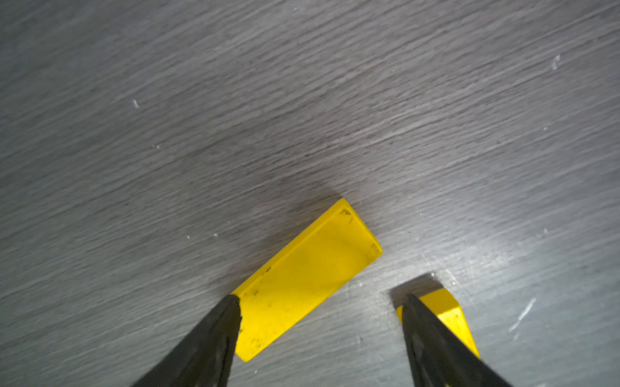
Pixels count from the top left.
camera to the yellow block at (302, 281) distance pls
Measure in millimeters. 104 mm
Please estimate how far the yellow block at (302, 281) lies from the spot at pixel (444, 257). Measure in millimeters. 77 mm
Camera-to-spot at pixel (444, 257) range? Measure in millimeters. 116 mm
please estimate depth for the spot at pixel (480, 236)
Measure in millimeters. 114 mm
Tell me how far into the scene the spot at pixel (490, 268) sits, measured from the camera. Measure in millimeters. 116 mm
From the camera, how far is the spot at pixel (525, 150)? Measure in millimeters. 107 mm
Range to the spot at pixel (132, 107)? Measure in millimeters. 109 mm
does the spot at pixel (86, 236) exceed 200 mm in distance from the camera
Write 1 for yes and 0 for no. 0
